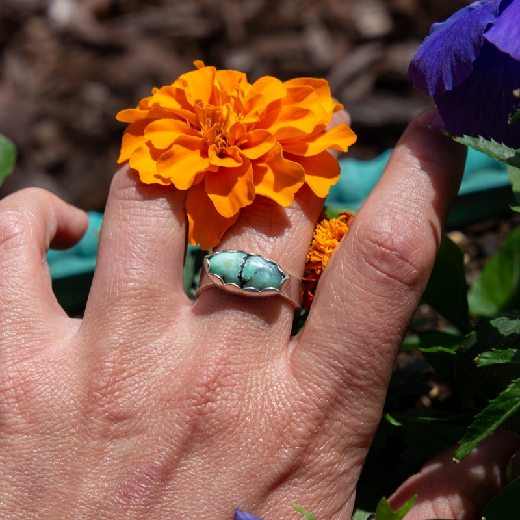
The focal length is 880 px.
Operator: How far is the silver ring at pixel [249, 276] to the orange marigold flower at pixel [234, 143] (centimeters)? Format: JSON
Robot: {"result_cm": 2.7}
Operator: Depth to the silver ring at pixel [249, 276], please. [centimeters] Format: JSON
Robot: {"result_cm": 17.4}
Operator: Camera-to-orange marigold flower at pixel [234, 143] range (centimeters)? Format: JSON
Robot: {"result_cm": 17.4}
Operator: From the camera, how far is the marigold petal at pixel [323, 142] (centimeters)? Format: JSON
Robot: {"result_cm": 17.7}
